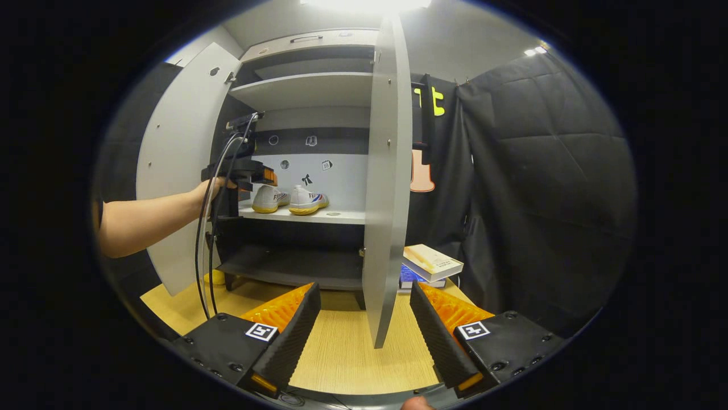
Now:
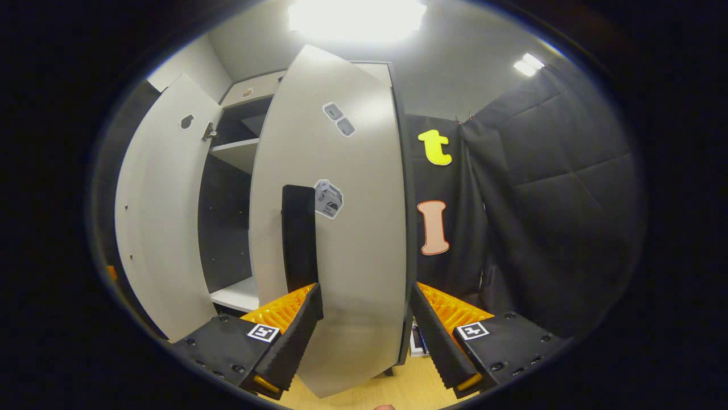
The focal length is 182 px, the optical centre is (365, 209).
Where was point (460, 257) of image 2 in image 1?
[445, 200]
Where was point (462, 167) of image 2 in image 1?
[454, 120]
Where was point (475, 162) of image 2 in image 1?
[467, 117]
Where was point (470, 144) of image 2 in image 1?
[464, 102]
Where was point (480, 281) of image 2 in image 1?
[463, 230]
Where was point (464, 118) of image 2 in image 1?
[462, 81]
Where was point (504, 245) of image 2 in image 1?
[487, 194]
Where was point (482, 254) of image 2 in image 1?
[466, 201]
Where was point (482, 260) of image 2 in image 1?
[466, 207]
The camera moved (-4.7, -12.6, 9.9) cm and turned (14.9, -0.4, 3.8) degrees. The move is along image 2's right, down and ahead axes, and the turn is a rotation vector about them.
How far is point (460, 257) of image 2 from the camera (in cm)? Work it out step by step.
Same point in image 1: (445, 200)
Lens distortion: too large to triangulate
Estimated depth ≈ 84.1 cm
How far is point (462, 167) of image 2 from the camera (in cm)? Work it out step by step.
Same point in image 1: (454, 120)
Lens distortion: too large to triangulate
Estimated depth ≈ 93.5 cm
